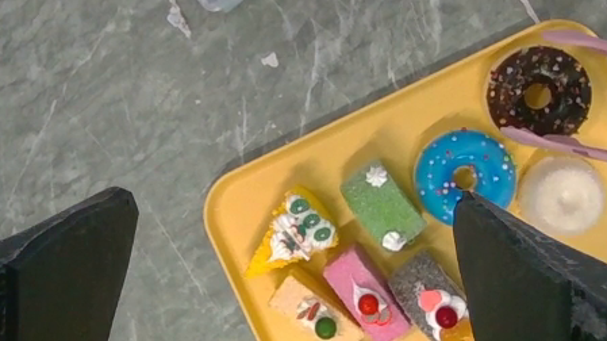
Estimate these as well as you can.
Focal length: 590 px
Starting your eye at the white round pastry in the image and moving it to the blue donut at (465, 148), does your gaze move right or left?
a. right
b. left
b
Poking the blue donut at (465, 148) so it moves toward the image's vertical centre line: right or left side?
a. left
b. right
b
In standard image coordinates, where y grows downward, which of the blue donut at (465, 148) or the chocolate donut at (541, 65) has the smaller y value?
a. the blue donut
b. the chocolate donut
b
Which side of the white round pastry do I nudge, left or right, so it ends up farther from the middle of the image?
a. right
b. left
b
